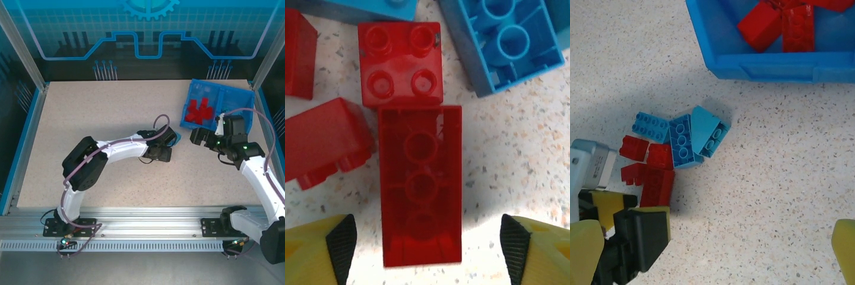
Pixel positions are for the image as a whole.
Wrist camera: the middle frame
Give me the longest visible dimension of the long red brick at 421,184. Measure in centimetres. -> 6cm
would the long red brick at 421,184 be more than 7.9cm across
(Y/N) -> N
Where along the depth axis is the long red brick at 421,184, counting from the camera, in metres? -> 0.09m
